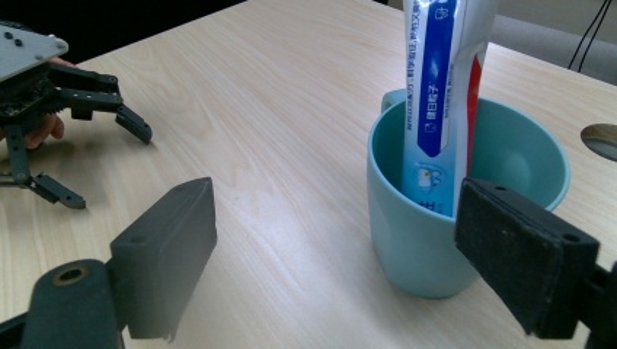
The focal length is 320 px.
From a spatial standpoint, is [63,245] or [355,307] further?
[63,245]

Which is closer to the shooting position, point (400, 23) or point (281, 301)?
point (281, 301)

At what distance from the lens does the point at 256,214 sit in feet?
0.845

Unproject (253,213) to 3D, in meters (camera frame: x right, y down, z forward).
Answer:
(-0.044, 0.032, 0.259)

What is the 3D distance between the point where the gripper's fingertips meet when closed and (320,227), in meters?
0.135

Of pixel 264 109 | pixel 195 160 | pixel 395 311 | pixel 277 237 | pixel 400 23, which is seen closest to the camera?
pixel 395 311

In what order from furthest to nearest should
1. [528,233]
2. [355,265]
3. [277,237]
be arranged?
[277,237]
[355,265]
[528,233]

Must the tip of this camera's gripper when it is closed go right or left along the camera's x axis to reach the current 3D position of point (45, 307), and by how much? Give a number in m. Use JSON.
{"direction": "left", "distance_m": 0.052}

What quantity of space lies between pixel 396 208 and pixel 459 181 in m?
0.042

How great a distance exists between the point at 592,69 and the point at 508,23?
15.69 inches

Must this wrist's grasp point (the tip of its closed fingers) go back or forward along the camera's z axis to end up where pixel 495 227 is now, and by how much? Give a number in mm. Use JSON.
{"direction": "back", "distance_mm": 34}

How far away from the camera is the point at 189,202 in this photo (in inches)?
3.16

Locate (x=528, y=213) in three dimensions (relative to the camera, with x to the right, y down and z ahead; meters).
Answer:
(0.051, 0.009, 0.073)

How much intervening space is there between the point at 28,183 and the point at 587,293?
33.7 centimetres

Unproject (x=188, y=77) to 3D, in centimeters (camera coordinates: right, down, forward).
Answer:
(-15.7, -12.7, 41.5)

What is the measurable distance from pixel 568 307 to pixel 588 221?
0.717 feet

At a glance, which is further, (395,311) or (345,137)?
(345,137)

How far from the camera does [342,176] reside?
0.275m

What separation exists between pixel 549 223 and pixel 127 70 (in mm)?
513

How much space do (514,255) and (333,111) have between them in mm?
278

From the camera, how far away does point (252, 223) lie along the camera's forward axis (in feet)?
0.828

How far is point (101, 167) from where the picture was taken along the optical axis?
315 mm

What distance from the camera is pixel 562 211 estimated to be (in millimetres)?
232

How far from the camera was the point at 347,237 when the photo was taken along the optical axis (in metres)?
0.235

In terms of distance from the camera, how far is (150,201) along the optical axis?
27.9cm

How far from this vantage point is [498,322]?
18.8 cm

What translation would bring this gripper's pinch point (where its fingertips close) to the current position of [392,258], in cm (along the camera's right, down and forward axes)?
(4.0, 4.2, 7.1)
